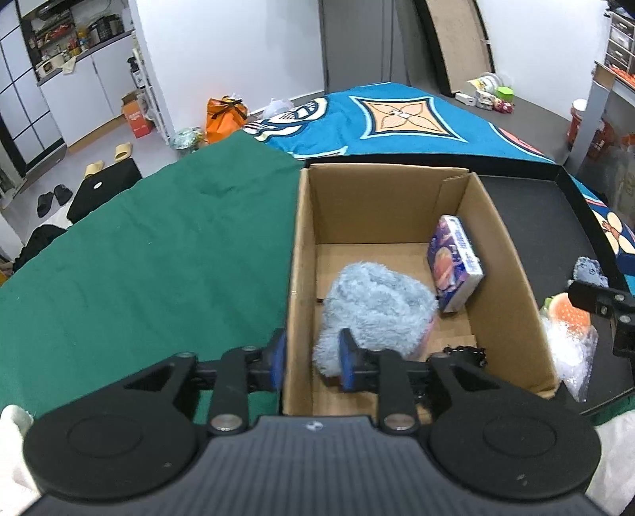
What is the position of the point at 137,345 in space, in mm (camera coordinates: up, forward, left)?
(-85, 264, 184)

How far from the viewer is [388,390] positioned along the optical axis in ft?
0.24

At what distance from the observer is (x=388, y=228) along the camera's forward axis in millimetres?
283

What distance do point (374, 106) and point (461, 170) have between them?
15.02 inches

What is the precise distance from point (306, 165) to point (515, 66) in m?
0.92

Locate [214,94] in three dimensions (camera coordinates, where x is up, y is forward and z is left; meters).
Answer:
(0.808, 1.184, 0.464)

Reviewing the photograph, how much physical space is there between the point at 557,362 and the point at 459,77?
787 millimetres

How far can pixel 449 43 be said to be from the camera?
0.59 meters

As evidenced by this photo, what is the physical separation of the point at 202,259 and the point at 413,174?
24.4cm

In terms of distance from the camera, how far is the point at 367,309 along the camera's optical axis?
180 millimetres

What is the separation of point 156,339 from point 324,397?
18.1 cm

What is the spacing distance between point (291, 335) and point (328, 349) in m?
0.05

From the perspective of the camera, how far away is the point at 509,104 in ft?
1.92

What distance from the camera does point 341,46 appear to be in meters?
1.23

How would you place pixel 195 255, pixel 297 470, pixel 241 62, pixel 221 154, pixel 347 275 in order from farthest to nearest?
pixel 241 62 → pixel 221 154 → pixel 195 255 → pixel 347 275 → pixel 297 470

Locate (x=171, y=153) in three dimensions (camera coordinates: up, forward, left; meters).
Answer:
(0.590, 1.357, 0.744)

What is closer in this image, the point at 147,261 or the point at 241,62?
the point at 147,261

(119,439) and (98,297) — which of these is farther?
(98,297)

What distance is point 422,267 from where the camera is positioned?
0.28 meters

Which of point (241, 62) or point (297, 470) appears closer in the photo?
point (297, 470)

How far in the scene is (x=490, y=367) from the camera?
0.19m

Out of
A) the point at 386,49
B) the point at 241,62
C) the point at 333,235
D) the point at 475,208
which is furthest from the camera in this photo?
the point at 241,62

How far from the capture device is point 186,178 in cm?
43.3
